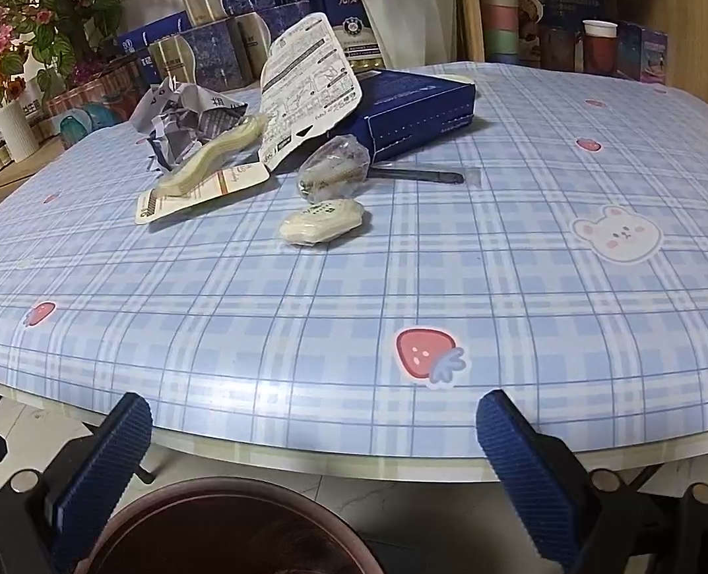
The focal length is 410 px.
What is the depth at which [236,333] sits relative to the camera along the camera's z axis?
187 millimetres

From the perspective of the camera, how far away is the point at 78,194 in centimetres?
39.4

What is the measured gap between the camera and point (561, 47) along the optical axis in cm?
55.2

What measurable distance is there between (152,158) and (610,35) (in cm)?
73.0

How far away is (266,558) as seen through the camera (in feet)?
1.241

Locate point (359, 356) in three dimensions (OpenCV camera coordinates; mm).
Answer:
(2, 29, 170)

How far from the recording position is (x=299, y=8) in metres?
0.696

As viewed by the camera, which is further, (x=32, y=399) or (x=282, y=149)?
(x=282, y=149)

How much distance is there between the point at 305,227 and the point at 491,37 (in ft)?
1.814

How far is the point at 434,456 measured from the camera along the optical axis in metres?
0.147

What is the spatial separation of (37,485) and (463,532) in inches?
23.74

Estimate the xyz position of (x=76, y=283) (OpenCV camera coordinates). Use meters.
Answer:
(-0.201, -0.003, 0.245)

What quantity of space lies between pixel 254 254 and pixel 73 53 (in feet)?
3.616

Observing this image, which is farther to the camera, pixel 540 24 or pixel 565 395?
pixel 540 24

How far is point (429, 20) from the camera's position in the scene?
0.537m

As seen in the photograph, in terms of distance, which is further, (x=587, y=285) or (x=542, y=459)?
(x=587, y=285)

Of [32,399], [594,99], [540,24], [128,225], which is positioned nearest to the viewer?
[32,399]

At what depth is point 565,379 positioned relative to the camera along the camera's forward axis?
14.8 centimetres

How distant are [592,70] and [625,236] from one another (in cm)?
55.2

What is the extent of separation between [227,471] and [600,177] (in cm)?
68.0

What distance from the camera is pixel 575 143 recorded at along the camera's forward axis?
30.4 cm

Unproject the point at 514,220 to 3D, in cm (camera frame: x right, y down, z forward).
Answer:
(9.7, -3.9, 22.9)

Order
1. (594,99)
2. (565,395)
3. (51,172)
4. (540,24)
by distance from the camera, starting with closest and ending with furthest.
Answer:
(565,395), (594,99), (51,172), (540,24)
